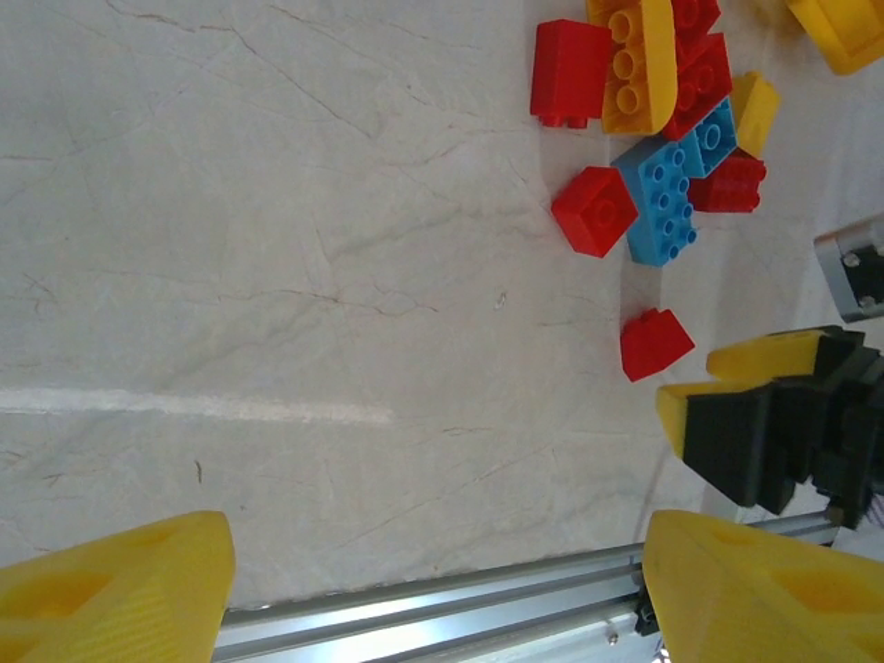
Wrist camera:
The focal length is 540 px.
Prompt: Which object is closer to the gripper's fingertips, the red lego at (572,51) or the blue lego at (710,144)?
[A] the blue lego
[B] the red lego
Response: B

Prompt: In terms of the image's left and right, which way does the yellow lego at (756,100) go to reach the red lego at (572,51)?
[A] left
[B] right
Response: A

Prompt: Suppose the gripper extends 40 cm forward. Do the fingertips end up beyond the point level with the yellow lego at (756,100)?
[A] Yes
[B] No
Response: A

